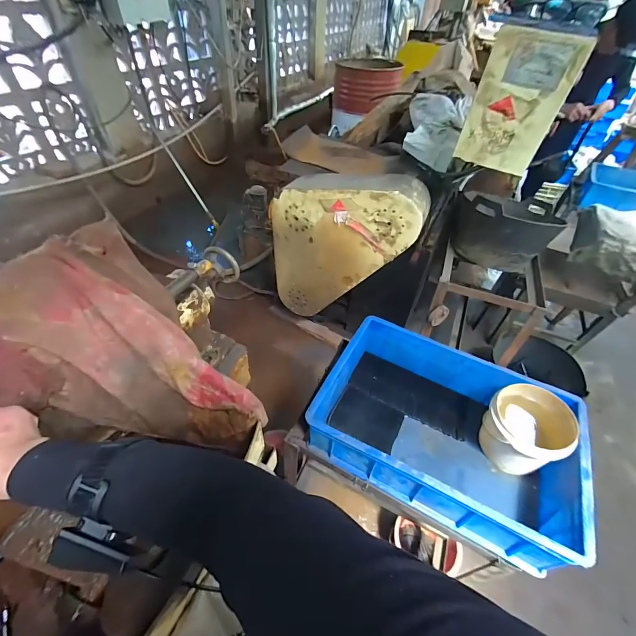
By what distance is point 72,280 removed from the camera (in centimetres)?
47.3

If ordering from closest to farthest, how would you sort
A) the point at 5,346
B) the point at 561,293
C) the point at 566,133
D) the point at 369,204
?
1. the point at 5,346
2. the point at 369,204
3. the point at 561,293
4. the point at 566,133

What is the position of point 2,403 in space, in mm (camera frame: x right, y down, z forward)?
(-392, 106, 400)

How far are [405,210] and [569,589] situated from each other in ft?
4.376

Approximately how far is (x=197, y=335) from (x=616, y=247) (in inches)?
61.78

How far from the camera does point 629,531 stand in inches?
50.14

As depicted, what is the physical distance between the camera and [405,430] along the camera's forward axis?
0.793 meters

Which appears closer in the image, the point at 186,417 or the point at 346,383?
the point at 186,417

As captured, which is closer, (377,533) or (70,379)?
(70,379)

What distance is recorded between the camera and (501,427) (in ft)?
2.218

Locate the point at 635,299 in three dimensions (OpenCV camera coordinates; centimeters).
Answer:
(129.5, -7.6, 131.2)

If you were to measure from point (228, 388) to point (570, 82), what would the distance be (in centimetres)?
99.7

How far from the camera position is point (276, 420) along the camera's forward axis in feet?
5.459

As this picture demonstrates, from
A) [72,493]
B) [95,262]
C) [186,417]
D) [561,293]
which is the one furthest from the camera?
[561,293]

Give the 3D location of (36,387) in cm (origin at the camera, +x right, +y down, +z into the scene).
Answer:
(-36.8, 9.0, 42.1)

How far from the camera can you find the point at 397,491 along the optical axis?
68.7cm

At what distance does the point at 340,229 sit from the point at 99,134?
2021mm

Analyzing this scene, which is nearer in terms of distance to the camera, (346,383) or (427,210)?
(346,383)

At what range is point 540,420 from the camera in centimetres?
69.6

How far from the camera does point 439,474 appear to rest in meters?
0.723

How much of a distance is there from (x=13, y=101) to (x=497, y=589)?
315.9 cm

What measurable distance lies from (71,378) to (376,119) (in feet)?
5.395

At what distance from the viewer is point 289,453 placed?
2.522 feet
